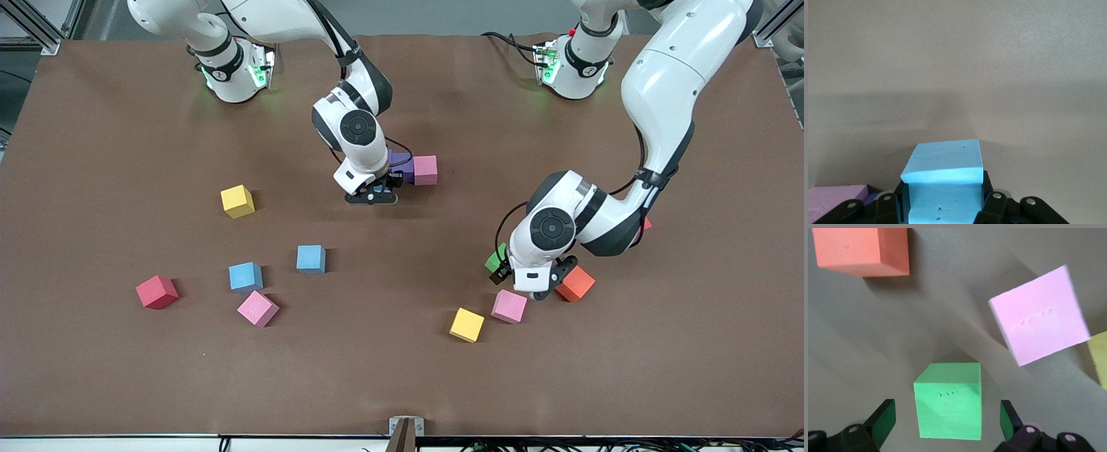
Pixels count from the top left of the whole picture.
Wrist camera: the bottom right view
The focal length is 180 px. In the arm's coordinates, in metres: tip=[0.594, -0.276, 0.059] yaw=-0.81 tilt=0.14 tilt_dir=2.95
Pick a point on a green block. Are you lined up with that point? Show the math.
Green block: at (948, 407)
Where the gripper would land: (948, 406)
Gap right in the image: about -0.001 m
Gap up in the image: about -0.001 m
Image right, in the arm's axes = (cos(yaw), sin(yaw)) = (cos(-0.81), sin(-0.81)) = (0.689, -0.724)
Image up, in the arm's axes = (-sin(yaw), cos(yaw)) = (0.724, 0.689)
Move = gap right * image right + gap up * image up = -0.001 * (0.689, -0.724) + (-0.001) * (0.724, 0.689) = (-0.001, 0.000) m
Goal = tip + move = (0.594, -0.276) + (-0.001, 0.000) = (0.593, -0.276) m
Length of the move = sqrt((-0.001)^2 + 0.000^2) = 0.001 m
Lined up (within 0.02 m)? 0.001 < 0.02, so yes
